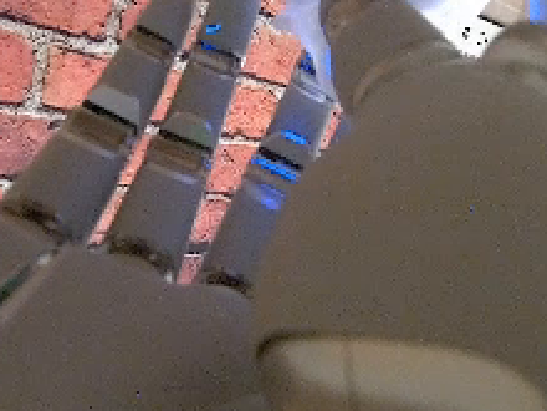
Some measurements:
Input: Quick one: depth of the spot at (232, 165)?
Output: 68.4 cm, roughly.
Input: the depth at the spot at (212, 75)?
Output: Roughly 14.0 cm.
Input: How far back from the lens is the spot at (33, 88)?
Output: Maybe 51.4 cm.
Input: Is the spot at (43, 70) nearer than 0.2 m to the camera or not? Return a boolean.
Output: False
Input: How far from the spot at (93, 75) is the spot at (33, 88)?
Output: About 5.7 cm, straight-line.
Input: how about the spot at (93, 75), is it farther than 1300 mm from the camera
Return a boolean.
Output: False
